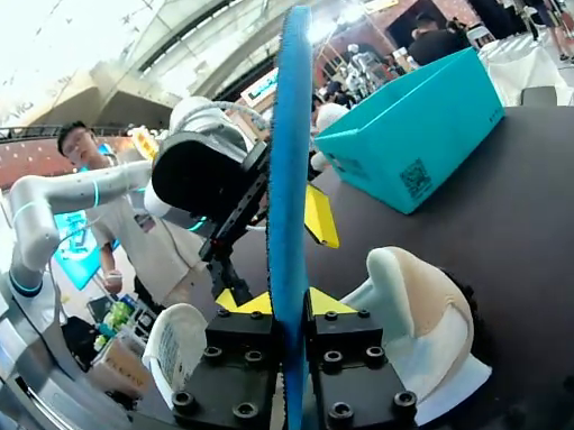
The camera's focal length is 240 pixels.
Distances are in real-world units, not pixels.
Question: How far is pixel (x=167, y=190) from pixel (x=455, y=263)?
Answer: 28.3 cm

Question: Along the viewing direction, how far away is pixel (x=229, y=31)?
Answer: 479.3 cm

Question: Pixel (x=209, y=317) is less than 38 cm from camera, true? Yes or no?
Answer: no

